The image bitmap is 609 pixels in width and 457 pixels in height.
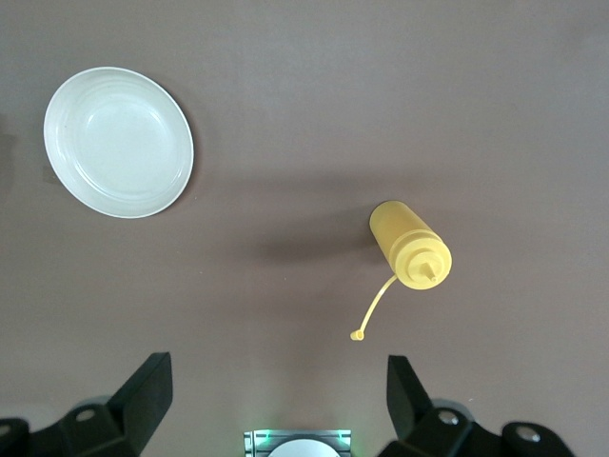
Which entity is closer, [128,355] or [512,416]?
[128,355]

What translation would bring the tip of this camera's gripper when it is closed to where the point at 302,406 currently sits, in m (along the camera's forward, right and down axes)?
(0.490, 0.002, 0.254)

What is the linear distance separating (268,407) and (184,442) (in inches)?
7.08

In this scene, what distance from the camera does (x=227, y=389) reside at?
2.108ft

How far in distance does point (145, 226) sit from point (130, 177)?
0.245 feet

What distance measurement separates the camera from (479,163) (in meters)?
0.52

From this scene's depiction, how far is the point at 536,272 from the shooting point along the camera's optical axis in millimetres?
577

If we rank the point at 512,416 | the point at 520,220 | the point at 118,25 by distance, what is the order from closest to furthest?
the point at 118,25 → the point at 520,220 → the point at 512,416

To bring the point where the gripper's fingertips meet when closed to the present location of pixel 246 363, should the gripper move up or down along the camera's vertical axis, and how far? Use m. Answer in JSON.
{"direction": "down", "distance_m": 0.167}

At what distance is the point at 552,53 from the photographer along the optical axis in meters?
0.48

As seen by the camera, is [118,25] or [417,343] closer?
[118,25]

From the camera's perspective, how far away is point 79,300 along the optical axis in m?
0.59

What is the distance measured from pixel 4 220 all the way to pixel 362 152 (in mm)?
540

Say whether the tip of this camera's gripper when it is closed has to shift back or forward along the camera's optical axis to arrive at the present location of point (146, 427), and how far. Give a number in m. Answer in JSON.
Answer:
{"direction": "back", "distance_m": 0.037}

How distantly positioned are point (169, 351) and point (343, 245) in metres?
0.34

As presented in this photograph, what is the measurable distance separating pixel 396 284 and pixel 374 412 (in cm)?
25.7

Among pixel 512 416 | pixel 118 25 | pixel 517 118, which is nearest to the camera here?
pixel 118 25

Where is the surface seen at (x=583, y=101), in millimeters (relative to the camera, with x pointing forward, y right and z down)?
(498, 378, -176)

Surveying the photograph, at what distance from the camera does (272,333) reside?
608 millimetres

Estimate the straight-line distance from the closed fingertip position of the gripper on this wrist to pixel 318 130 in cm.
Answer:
39.8

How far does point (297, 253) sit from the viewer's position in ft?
1.85

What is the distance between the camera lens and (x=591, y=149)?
0.52 m

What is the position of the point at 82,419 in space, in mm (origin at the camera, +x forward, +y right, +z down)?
(103, -64, 54)

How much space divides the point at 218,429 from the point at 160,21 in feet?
2.18

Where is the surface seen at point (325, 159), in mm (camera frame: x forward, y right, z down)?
(521, 27, -100)

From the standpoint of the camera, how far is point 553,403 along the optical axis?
0.66 m

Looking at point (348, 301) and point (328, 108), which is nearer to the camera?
point (328, 108)
